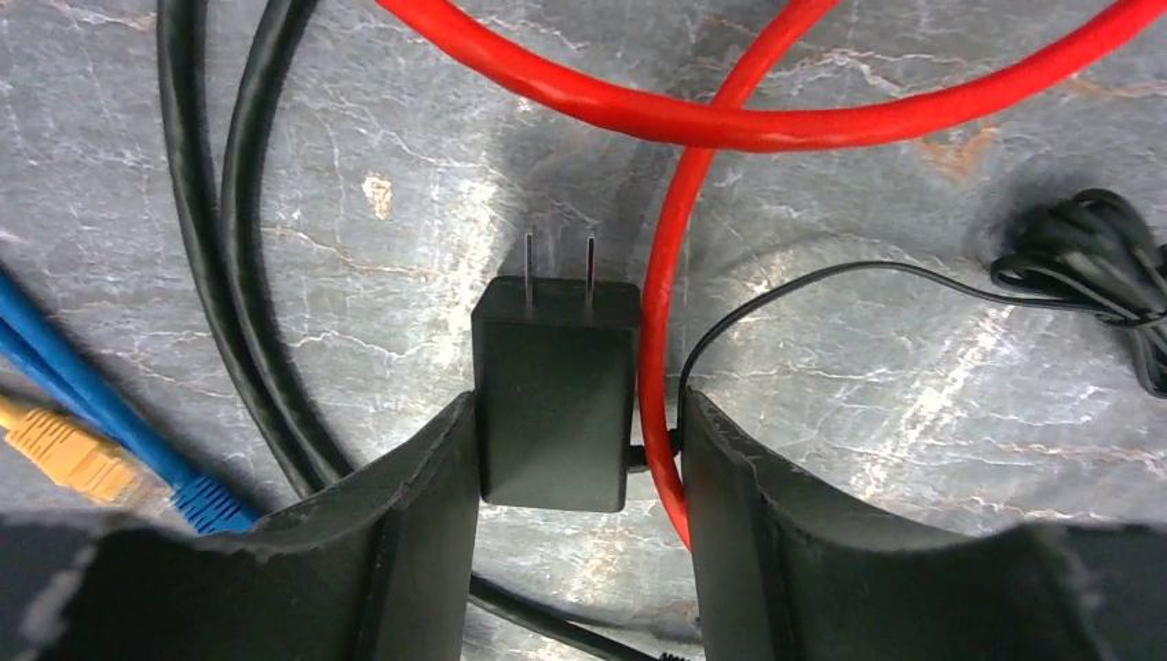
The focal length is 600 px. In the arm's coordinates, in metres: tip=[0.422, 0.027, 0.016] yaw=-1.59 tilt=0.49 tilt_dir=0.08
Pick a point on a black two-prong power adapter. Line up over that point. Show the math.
Black two-prong power adapter: pixel (558, 393)
Where the gripper would land: (584, 406)
Offset right in the picture ~ -0.004 m
Offset up in the picture ~ 0.015 m
Picture right, in the arm's axes = (cos(yaw), sin(yaw)) = (cos(-1.59), sin(-1.59)) = (-0.019, -1.000)
Picture up, in the arm's axes = (-sin(yaw), cos(yaw)) = (1.000, -0.019)
Move = offset right * picture right + offset up * picture up = -0.004 * (-0.019, -1.000) + 0.015 * (1.000, -0.019) = (0.015, 0.004) m
Target = tip + move = (0.422, 0.027) + (0.015, 0.004) = (0.437, 0.031) m
Distance to move = sqrt(0.015**2 + 0.004**2) = 0.016 m
Lined up before the move (within 0.02 m)? 0.016 < 0.02, so yes
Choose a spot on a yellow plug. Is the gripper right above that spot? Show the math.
Yellow plug: pixel (62, 455)
Where the gripper would land: (584, 406)
Offset right in the picture ~ -0.139 m
Offset up in the picture ~ -0.016 m
Picture right, in the arm's axes = (cos(yaw), sin(yaw)) = (cos(-1.59), sin(-1.59)) = (-0.019, -1.000)
Picture up, in the arm's axes = (-sin(yaw), cos(yaw)) = (1.000, -0.019)
Move = offset right * picture right + offset up * picture up = -0.139 * (-0.019, -1.000) + (-0.016) * (1.000, -0.019) = (-0.013, 0.139) m
Target = tip + move = (0.422, 0.027) + (-0.013, 0.139) = (0.409, 0.166) m
Distance to move = sqrt((-0.013)**2 + 0.139**2) = 0.140 m
Lined up (within 0.02 m)? 0.140 >= 0.02, so no
